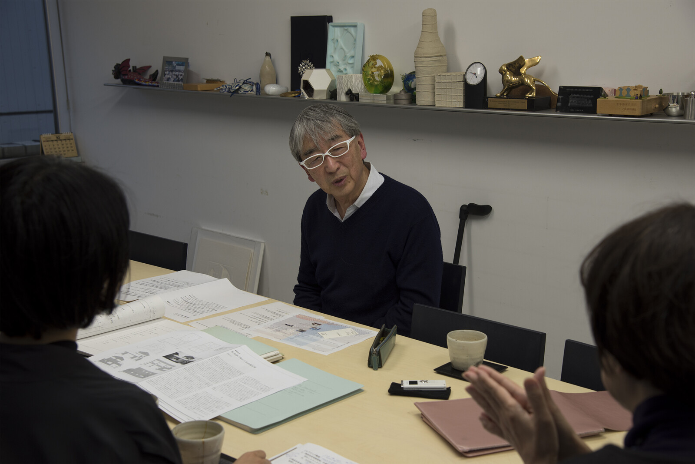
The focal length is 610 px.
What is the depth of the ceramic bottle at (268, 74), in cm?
364.5
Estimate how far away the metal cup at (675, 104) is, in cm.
232.8
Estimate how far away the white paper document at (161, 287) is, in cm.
237.9
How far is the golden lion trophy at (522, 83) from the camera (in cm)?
265.2
